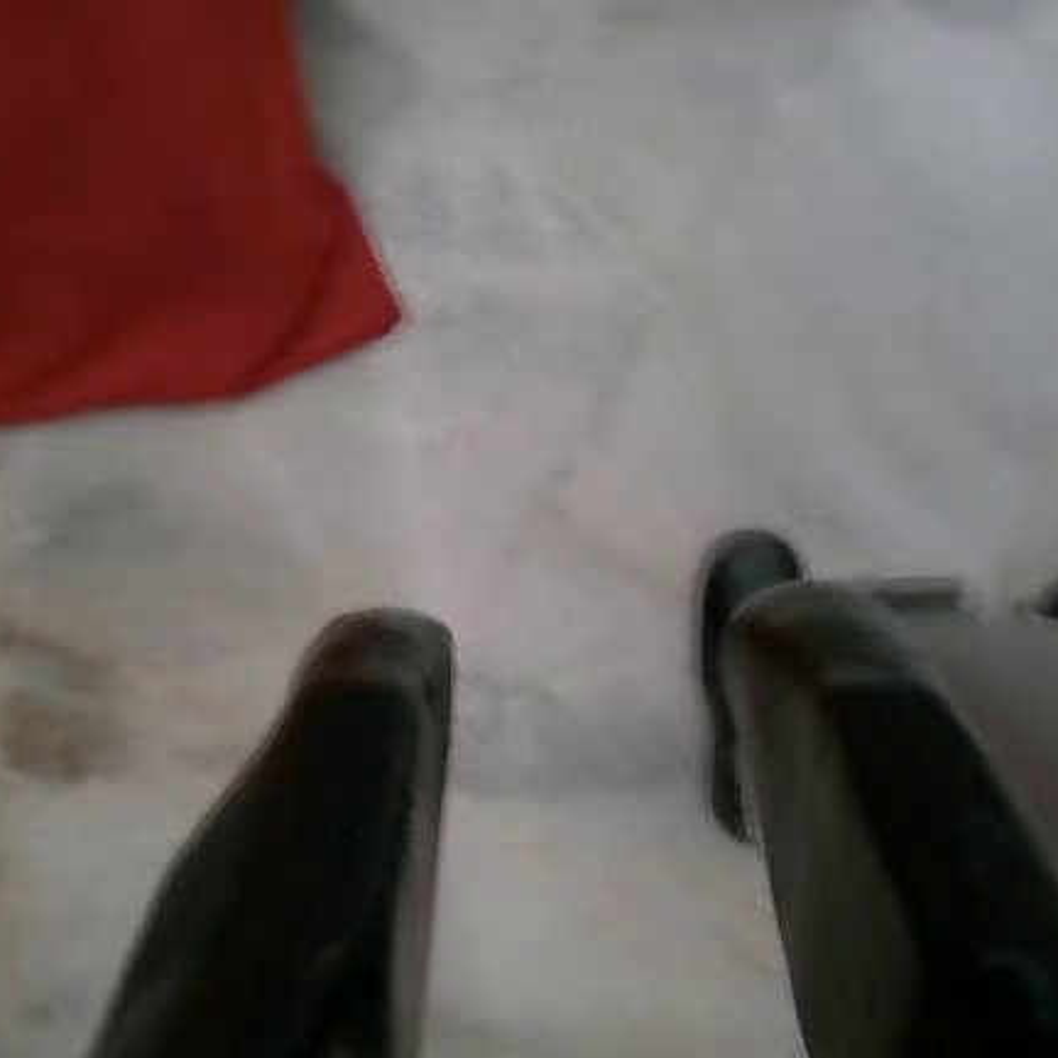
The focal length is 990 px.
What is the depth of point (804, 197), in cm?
60.1
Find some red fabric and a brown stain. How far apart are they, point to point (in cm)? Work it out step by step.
Red fabric: pixel (157, 219), depth ≈ 49.0 cm
Brown stain: pixel (60, 728), depth ≈ 64.6 cm
Difference in the image plane ≈ 30.1 cm
Depth difference = 64.6 − 49.0 = 15.6 cm
Distance = √(difference in the image plane² + depth difference²) = √(30.1² + 15.6²) = 33.9 cm
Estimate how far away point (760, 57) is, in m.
0.594
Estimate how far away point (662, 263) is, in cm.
60.7
